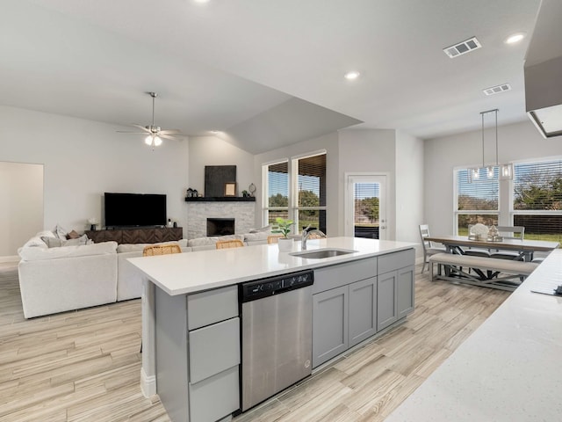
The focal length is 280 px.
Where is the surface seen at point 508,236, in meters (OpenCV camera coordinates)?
(4.25, 0.47, 5.20)

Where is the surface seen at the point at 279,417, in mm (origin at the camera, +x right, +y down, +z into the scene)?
(-8, 1293, 1750)

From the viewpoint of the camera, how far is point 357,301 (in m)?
2.46

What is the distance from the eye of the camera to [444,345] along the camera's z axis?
2.65 metres

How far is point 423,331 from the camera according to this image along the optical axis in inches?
117

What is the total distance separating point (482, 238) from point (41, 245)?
256 inches

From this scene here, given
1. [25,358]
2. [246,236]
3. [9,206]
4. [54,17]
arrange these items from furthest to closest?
[9,206], [246,236], [54,17], [25,358]

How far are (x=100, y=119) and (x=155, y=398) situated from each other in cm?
684

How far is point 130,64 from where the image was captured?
13.3 ft

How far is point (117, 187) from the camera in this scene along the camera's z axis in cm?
715

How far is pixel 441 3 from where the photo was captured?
211 centimetres

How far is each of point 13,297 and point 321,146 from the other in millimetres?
5944

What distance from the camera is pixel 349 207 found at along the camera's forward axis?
19.2 feet

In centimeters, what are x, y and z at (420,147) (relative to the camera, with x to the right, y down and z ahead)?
(327, -150, 655)

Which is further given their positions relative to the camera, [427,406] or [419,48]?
[419,48]

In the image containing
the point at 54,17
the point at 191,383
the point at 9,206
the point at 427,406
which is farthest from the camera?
the point at 9,206

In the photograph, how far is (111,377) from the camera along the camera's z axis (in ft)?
7.16

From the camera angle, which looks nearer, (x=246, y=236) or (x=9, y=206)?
(x=246, y=236)

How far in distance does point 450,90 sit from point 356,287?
3.10 meters

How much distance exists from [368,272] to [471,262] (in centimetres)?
284

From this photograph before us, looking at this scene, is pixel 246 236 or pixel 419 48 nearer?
pixel 419 48

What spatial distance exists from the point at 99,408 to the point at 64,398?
32 centimetres

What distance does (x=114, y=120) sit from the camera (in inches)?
268
